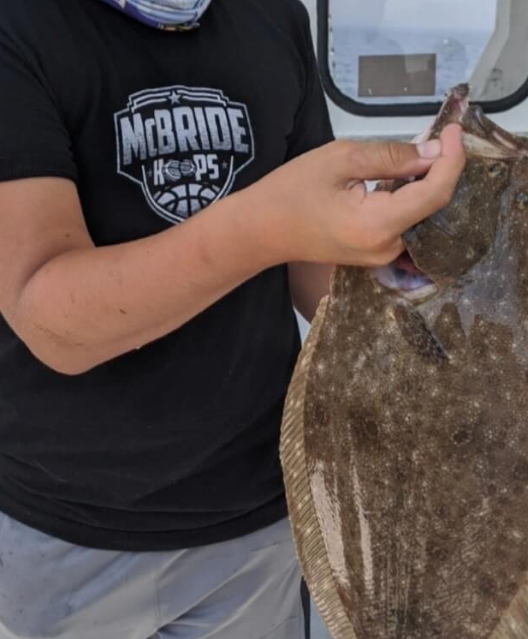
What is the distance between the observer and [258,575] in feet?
5.90

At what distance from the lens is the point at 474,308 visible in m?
1.38

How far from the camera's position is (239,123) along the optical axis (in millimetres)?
1669

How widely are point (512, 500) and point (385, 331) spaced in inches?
11.7

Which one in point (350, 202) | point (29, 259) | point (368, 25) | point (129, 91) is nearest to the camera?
point (350, 202)

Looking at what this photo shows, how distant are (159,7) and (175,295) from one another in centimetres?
61

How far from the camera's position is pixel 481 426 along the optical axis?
1407mm

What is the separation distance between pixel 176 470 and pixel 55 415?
22 centimetres

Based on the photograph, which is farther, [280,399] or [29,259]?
[280,399]

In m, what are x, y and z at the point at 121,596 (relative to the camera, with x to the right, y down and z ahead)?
(-0.24, 0.47, 1.69)

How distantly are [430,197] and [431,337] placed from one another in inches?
14.8

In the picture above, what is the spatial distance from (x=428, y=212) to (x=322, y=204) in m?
0.12

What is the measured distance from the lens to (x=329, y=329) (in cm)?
141

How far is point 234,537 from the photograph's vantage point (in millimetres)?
1754

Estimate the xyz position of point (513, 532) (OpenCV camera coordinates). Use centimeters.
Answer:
(35, 30, 145)

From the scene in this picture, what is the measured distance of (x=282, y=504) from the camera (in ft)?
5.98

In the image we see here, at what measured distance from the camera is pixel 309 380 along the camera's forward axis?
143 centimetres

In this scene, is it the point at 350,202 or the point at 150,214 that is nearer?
the point at 350,202

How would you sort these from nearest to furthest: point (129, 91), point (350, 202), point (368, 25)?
point (350, 202)
point (129, 91)
point (368, 25)

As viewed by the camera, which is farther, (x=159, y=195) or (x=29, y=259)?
(x=159, y=195)

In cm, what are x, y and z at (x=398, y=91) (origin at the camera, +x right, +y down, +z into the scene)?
(50, -85, 364)

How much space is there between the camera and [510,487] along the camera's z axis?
56.2 inches

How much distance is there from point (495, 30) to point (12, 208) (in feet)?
8.83
